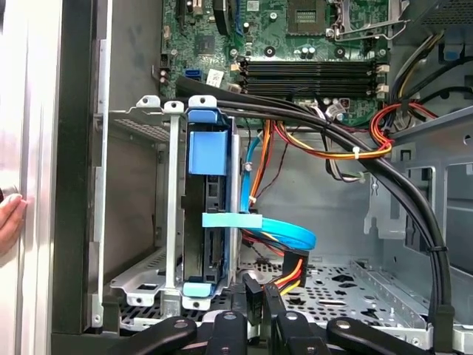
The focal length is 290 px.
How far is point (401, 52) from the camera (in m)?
0.32
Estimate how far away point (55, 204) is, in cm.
17.0
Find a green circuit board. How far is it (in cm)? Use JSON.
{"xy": [194, 44], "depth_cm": 32.5}
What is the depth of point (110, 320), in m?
0.17
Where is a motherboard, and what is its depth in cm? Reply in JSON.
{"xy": [275, 48], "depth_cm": 31.8}
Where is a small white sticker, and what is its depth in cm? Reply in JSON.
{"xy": [216, 75], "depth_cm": 25.2}
